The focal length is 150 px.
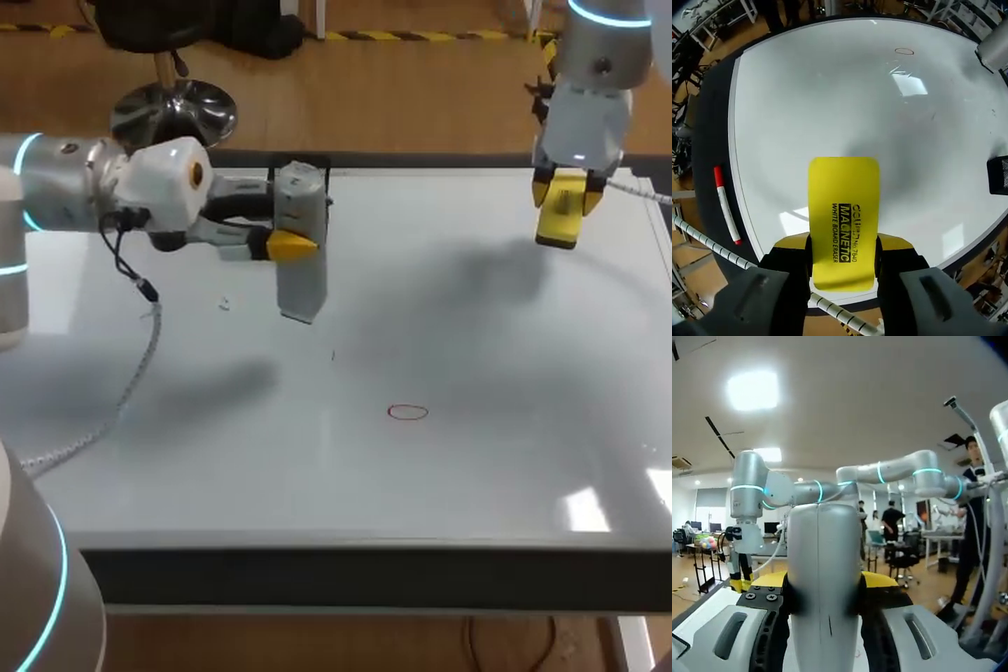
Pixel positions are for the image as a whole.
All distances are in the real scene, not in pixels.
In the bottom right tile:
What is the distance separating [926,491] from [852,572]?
1.723ft

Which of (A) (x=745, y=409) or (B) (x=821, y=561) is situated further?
(A) (x=745, y=409)

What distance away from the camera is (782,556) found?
53.07 inches

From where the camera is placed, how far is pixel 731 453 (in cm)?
252.6

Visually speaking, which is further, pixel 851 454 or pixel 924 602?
pixel 851 454

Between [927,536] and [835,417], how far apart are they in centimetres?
297.2

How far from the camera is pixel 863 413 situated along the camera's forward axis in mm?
1977

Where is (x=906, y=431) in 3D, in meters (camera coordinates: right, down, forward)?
(1.276, -1.358, 2.348)

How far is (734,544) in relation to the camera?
30.5cm

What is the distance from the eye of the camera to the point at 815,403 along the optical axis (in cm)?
169.7

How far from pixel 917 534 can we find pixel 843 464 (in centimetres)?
252.7

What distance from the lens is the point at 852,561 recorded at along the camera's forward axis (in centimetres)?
8.2

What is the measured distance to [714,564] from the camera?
7.458ft

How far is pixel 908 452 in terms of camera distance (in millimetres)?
3142

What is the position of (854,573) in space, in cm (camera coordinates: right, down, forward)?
(0.9, 4.1, 8.1)

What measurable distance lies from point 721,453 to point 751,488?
333.4 centimetres

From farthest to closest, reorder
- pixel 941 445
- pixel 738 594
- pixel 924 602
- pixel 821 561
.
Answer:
pixel 941 445 > pixel 924 602 > pixel 738 594 > pixel 821 561

